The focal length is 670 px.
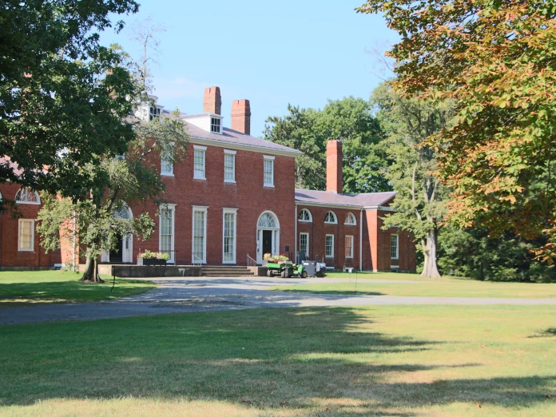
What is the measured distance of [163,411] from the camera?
241 inches

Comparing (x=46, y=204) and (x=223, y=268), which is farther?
(x=223, y=268)

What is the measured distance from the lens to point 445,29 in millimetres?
11652

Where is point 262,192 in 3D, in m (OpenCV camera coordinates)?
(-1.02, -1.02, 43.94)

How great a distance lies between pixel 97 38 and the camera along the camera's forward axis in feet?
63.3

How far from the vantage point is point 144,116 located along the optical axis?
29.8 metres

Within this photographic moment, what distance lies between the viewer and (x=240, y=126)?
4820cm

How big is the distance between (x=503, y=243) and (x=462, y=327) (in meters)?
36.3

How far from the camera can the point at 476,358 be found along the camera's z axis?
9.53 meters

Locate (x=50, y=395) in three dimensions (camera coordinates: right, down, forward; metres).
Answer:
(-2.29, 1.88, 6.74)

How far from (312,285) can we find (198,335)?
61.0ft

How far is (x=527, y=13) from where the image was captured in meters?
10.5

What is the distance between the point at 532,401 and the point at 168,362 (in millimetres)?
4497

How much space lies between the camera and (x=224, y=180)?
41921 millimetres

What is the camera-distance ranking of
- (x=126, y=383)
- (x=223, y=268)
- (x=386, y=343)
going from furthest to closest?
(x=223, y=268)
(x=386, y=343)
(x=126, y=383)

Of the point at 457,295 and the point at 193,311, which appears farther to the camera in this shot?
the point at 457,295

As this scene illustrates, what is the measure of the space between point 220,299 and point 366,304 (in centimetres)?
472

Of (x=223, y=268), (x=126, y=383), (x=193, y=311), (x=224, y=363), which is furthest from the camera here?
(x=223, y=268)

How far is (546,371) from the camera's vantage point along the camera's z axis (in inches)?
339

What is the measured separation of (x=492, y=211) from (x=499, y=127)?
1.53 m

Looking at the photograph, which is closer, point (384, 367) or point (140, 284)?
point (384, 367)

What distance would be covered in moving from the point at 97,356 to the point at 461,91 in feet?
22.4

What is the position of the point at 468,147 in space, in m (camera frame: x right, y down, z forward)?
(3.33, -1.07, 11.67)
